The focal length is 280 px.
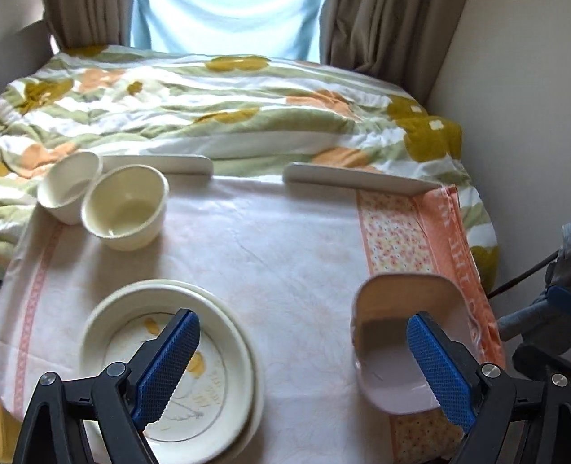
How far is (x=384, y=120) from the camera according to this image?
931 mm

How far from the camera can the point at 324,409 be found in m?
0.258

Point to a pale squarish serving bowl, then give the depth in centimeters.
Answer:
[399,322], 31.5 centimeters

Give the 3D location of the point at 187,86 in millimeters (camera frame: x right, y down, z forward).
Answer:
(-373, -543, 888)

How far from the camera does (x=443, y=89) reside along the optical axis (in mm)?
1077

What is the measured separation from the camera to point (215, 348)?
0.855 feet

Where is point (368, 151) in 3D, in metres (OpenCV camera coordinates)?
(0.248, -0.245, 0.788)

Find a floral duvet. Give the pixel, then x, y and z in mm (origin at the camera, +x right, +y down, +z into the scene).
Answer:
(215, 102), at (-245, -441, 853)

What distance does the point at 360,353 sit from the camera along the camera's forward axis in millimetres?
287

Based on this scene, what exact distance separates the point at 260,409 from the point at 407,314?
0.697ft

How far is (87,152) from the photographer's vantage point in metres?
0.340

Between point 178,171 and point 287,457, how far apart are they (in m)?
0.411

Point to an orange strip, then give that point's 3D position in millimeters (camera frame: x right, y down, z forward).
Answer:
(441, 229), at (247, -5, 392)

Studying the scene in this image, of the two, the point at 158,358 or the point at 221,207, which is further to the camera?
the point at 221,207

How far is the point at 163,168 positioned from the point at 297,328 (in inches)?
12.02

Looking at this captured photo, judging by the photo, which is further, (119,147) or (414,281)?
(119,147)

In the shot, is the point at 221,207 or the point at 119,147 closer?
the point at 221,207

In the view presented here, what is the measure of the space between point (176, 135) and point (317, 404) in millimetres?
687

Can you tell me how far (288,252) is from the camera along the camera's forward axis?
366mm

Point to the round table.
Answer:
[269, 250]

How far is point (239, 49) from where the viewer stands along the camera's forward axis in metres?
1.216
